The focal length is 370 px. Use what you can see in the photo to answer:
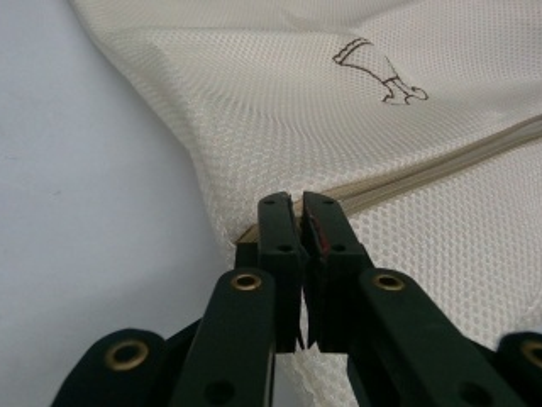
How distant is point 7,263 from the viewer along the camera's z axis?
0.147m

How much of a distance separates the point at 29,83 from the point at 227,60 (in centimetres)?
12.0

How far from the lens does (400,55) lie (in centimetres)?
30.0

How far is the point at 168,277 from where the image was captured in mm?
162

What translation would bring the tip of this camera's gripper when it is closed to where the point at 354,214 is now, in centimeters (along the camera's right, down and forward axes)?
(3.2, -0.1, 5.7)

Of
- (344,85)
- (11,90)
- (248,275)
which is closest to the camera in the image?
(248,275)

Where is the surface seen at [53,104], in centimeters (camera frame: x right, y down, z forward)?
(-12.5, -5.7, 20.5)

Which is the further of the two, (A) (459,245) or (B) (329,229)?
(A) (459,245)

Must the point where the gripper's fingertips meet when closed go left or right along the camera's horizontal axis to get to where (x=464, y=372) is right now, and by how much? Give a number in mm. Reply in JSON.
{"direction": "right", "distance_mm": 21}

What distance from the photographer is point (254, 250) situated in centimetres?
9.1

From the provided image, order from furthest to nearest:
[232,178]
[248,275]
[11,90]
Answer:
[11,90] → [232,178] → [248,275]

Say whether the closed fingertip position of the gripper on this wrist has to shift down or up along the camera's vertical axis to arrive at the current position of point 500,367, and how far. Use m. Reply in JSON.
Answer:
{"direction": "down", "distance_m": 0.020}

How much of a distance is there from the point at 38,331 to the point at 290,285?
0.371ft

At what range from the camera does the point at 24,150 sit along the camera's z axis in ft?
0.596

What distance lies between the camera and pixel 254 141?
17.6 cm

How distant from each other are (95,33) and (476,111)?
0.866ft

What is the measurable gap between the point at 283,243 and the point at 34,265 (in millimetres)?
123

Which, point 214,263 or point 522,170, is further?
point 522,170

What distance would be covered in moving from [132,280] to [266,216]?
0.090m

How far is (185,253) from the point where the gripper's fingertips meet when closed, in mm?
77

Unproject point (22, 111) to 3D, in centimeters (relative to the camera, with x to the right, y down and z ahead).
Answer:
(-13.8, -5.1, 19.7)

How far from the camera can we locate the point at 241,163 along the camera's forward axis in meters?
0.163

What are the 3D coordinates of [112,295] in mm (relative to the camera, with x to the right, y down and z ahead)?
(-66, 39, 151)

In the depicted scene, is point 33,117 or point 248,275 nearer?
point 248,275

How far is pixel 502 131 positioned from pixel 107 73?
0.258 metres

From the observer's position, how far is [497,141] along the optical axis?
9.26 inches

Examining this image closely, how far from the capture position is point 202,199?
0.193 meters
